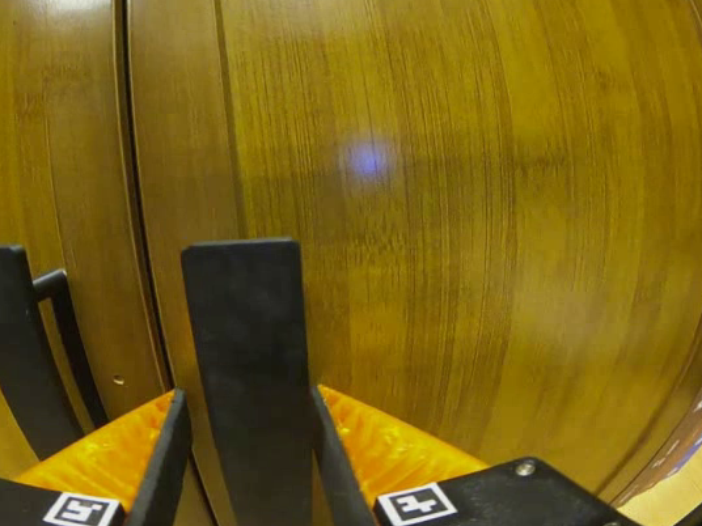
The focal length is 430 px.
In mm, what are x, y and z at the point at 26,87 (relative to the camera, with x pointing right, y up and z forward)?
(-120, 74, 109)

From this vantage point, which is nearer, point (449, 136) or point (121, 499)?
point (121, 499)

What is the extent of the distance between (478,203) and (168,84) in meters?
0.11

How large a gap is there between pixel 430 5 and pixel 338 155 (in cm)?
6.7

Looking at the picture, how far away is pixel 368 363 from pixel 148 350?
0.270ft

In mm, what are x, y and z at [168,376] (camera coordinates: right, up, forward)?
(-66, -52, 145)

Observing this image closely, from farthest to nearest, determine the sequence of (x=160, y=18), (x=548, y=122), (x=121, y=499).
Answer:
(x=548, y=122) → (x=160, y=18) → (x=121, y=499)

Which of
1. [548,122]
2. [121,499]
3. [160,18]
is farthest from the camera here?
[548,122]

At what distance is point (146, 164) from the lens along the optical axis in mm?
119

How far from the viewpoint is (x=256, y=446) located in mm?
135

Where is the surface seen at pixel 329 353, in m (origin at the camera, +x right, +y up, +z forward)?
(-0.007, -0.039, 0.156)

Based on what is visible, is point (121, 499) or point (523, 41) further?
point (523, 41)

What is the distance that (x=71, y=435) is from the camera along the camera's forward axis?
0.12m

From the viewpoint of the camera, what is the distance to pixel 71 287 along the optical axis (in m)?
0.13

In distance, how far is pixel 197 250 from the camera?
11.2 centimetres

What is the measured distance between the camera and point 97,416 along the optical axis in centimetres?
14.3

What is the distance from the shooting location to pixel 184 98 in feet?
0.38

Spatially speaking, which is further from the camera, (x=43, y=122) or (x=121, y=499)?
(x=43, y=122)

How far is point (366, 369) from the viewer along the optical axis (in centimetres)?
16.0

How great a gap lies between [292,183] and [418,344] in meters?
0.08

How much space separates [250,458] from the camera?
0.450ft

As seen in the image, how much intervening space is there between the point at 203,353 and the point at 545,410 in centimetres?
16.6
